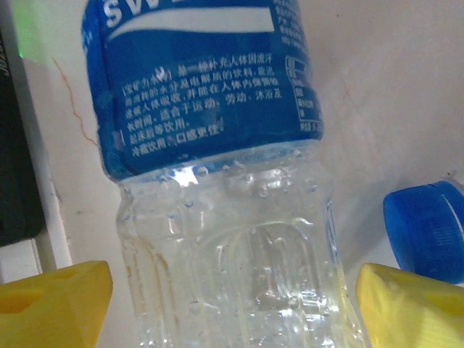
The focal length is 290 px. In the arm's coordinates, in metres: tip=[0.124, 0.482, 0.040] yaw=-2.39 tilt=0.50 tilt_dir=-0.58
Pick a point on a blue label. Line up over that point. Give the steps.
Blue label: at (210, 145)
Where the gripper would land: (241, 256)
Offset right in the image ~ -0.001 m
Offset up in the image ~ 0.039 m
Image right, in the arm's axes = (cos(yaw), sin(yaw)) = (cos(-2.39), sin(-2.39)) = (-0.731, -0.683)
Image up, in the arm's axes = (-sin(yaw), cos(yaw)) = (0.683, -0.731)
Move = offset right * image right + offset up * image up = -0.001 * (-0.731, -0.683) + 0.039 * (0.683, -0.731) = (0.027, -0.028) m
Goal = tip + move = (0.124, 0.482) + (0.027, -0.028) = (0.151, 0.454) m
Length of the move = sqrt(0.027**2 + (-0.028)**2) = 0.039 m
Lined up before the move (within 0.02 m)? 0.039 >= 0.02, so no
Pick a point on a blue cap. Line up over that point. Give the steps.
Blue cap: at (428, 232)
Where the gripper would land: (241, 256)
Offset right in the image ~ 0.057 m
Offset up in the image ~ 0.017 m
Image right, in the arm's axes = (cos(yaw), sin(yaw)) = (cos(-2.39), sin(-2.39)) = (-0.731, -0.683)
Image up, in the arm's axes = (-sin(yaw), cos(yaw)) = (0.683, -0.731)
Move = offset right * image right + offset up * image up = 0.057 * (-0.731, -0.683) + 0.017 * (0.683, -0.731) = (-0.030, -0.051) m
Goal = tip + move = (0.124, 0.482) + (-0.030, -0.051) = (0.094, 0.431) m
Length of the move = sqrt((-0.030)**2 + (-0.051)**2) = 0.059 m
Lined up before the move (within 0.02 m)? 0.059 >= 0.02, so no
